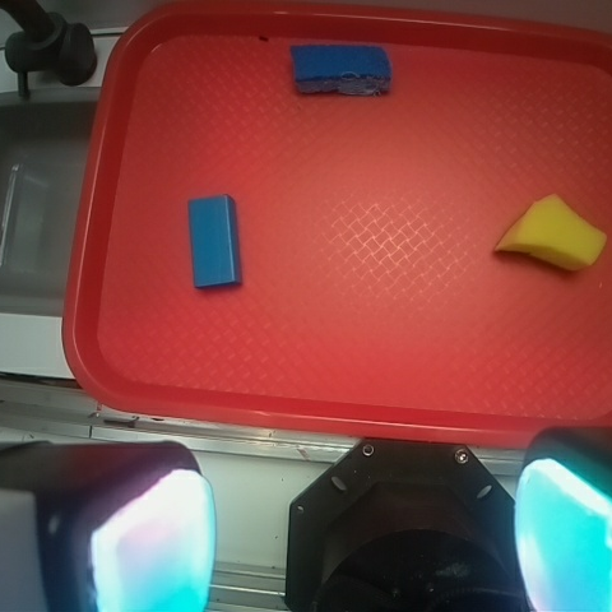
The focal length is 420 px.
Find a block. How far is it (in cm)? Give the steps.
Location: (214, 241)
Endpoints: (210, 197), (217, 287)
Size in pixels = sqrt((217 - 210)^2 + (287 - 197)^2) = 90 px
Actual size: about 6.3 cm
Distance = focal length * actual size / size in pixels = 420 * 6.3 / 90 = 29.4 cm
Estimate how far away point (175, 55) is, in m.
0.315
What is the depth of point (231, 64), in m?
0.312
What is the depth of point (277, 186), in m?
0.302
